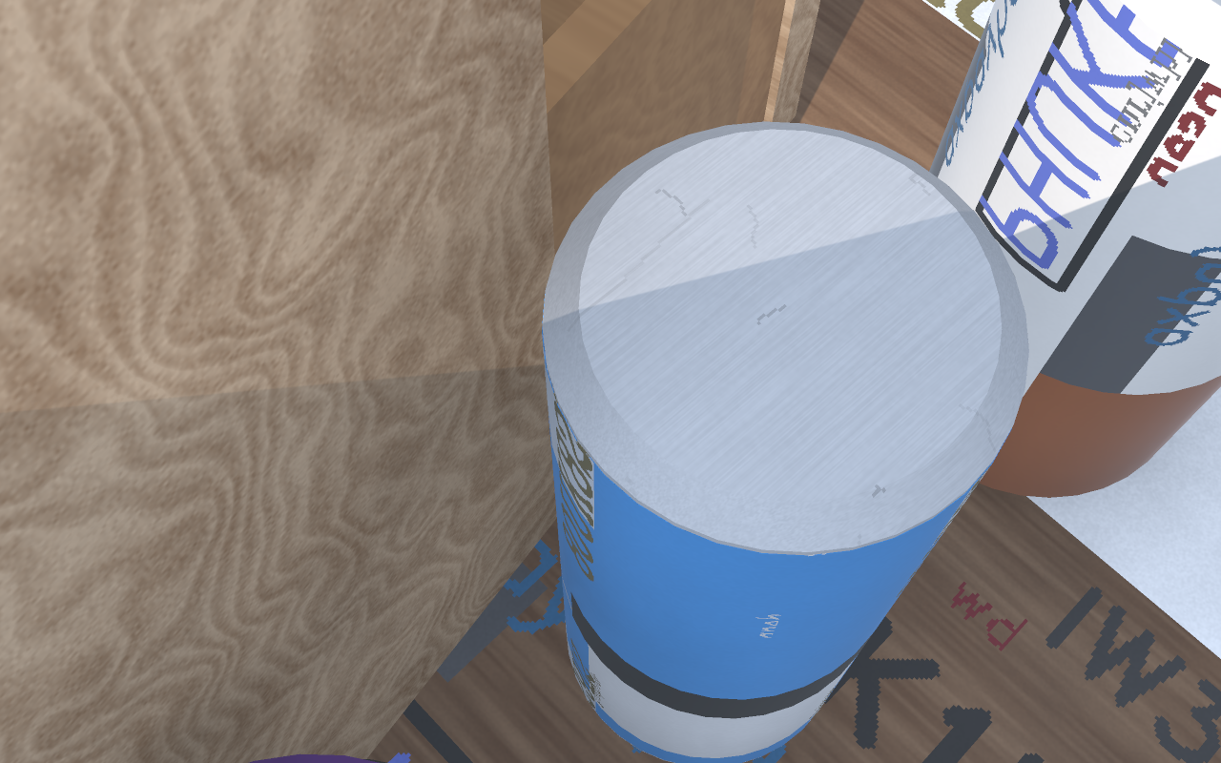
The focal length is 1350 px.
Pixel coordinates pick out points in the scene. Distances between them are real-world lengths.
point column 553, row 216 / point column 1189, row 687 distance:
15.4 cm
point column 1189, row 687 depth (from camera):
26.1 cm
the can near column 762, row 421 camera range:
13.8 cm
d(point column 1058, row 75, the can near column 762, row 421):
7.5 cm
